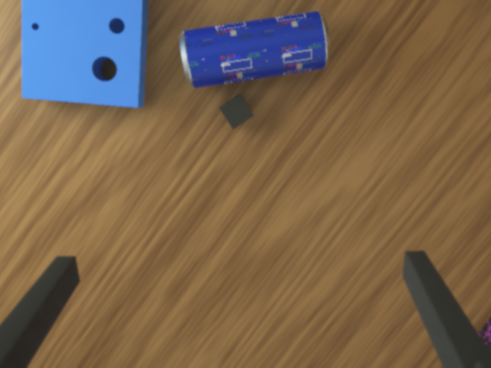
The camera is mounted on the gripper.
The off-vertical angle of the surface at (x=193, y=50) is 78°.
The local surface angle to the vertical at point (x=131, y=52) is 90°.
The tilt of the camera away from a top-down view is 11°.
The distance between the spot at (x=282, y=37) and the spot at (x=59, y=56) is 8 inches.
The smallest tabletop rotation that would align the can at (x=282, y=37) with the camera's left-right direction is 9°.
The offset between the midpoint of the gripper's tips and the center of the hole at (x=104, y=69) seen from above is 5 inches.
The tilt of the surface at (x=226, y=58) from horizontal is 12°.
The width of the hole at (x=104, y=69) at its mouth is 1 inch.
